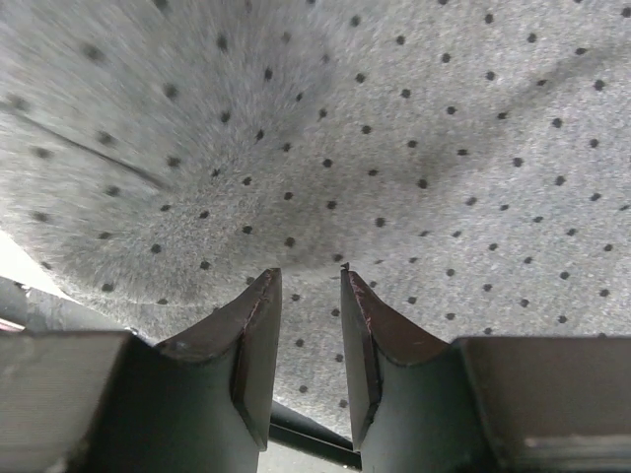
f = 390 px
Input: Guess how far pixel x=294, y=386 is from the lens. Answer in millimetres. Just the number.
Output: 186
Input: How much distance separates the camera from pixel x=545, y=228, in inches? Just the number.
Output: 6.8
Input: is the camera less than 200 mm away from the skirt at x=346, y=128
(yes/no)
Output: yes
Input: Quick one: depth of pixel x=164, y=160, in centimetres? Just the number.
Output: 14.5
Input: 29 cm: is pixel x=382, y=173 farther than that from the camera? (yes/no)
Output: no
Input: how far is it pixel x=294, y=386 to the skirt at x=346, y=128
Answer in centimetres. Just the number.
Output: 12.3
